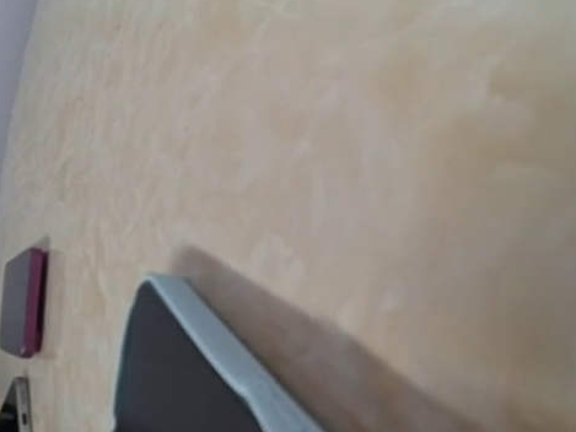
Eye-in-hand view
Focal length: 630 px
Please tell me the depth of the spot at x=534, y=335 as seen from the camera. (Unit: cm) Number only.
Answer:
9.0
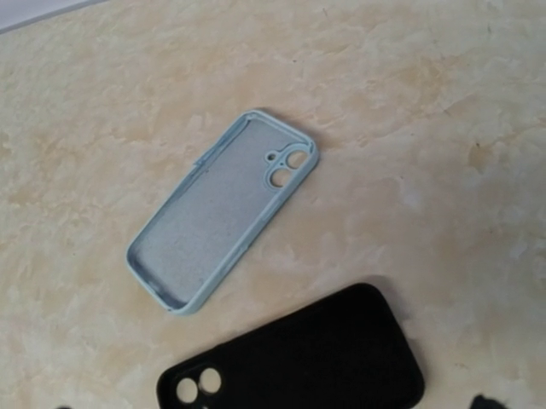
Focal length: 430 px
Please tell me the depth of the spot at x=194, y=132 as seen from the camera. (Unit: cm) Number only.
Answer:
34.8
